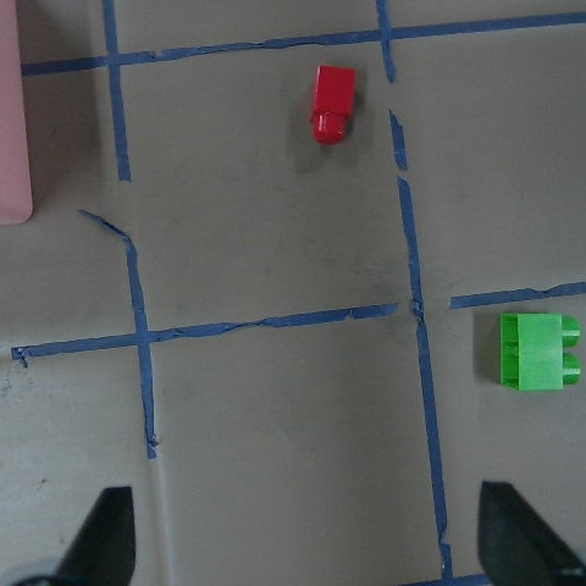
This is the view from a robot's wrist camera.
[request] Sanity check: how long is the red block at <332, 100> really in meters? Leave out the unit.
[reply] 0.060
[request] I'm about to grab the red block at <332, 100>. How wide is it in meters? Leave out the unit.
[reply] 0.033
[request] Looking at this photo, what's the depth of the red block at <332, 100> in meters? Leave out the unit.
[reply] 0.457
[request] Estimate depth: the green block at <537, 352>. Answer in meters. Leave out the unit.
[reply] 0.459
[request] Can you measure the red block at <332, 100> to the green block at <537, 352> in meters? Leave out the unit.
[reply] 0.262
